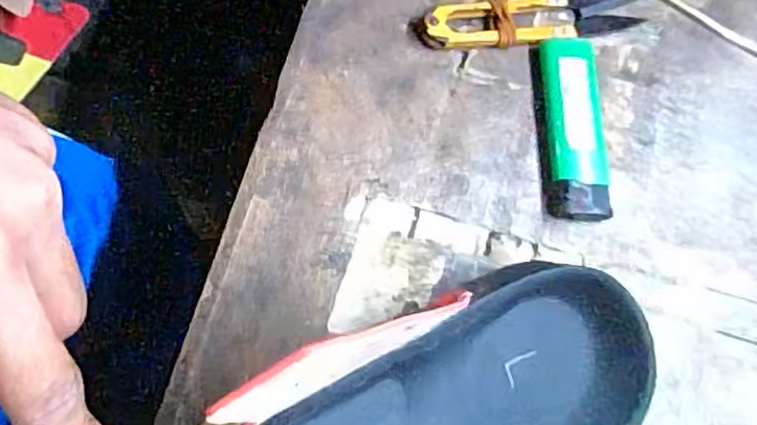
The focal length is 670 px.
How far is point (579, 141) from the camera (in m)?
0.279
